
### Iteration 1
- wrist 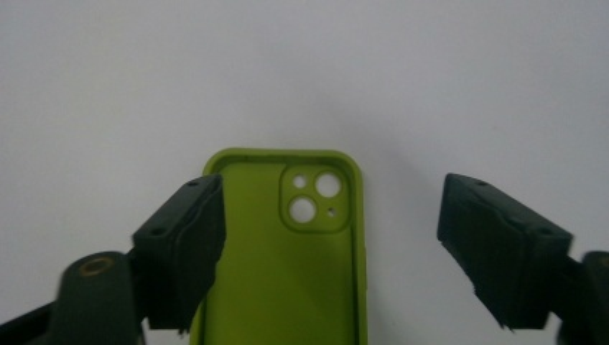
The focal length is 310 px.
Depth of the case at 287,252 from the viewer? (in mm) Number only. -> 150

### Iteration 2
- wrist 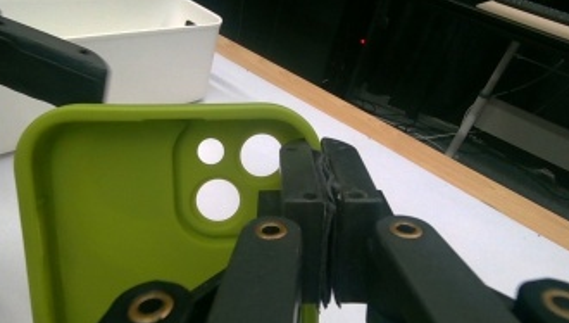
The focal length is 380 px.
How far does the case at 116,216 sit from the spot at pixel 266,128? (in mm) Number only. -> 44
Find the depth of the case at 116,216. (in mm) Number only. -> 94
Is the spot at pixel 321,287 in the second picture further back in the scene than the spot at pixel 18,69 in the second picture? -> No.
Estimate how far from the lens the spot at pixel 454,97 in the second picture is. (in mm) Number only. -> 1835

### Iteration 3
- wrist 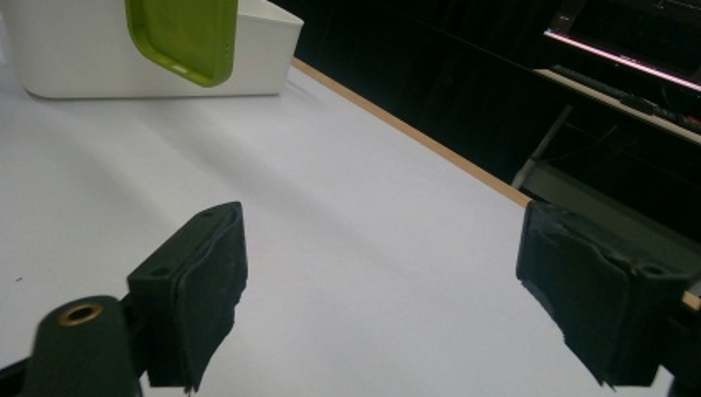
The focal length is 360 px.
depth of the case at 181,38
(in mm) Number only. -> 227
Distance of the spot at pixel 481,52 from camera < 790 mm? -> No.
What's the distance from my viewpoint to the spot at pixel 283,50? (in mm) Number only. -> 428
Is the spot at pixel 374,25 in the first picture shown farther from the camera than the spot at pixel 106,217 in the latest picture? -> No.

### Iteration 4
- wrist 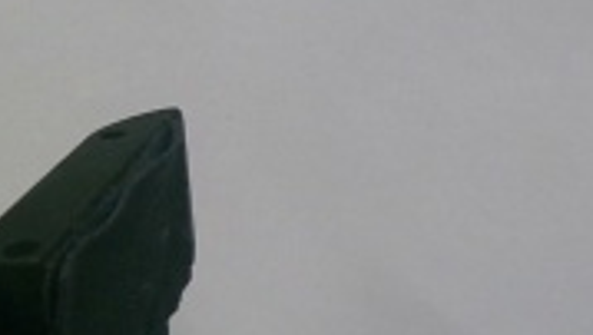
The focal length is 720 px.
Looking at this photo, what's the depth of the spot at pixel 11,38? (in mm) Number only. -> 258
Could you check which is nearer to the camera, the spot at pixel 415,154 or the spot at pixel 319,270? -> spot at pixel 319,270
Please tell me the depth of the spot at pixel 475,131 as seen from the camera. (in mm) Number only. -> 277

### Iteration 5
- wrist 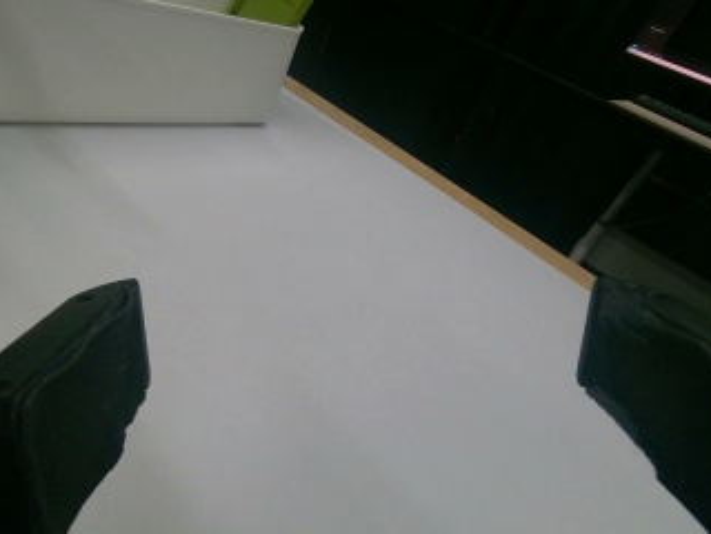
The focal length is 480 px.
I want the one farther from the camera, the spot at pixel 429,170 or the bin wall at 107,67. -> spot at pixel 429,170
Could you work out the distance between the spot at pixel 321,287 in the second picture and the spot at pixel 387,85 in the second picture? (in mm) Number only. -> 1969
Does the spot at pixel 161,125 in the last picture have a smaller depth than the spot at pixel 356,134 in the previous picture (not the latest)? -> No.
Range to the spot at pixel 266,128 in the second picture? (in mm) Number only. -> 97
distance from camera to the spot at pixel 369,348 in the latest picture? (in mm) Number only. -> 268
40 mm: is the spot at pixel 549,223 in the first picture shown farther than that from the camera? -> Yes.
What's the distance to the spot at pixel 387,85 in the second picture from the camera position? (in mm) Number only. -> 1930
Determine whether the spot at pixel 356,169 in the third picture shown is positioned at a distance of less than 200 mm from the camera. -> No.
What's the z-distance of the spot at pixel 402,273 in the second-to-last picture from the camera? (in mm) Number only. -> 217
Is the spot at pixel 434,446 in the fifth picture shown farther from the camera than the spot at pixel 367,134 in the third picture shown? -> No.
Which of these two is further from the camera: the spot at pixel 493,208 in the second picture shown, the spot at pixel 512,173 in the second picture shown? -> spot at pixel 512,173 in the second picture shown
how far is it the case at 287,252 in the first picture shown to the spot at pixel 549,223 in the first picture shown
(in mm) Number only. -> 106
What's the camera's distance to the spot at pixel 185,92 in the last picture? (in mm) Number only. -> 379
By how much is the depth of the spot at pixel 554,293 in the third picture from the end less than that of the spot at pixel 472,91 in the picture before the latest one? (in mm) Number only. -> 217
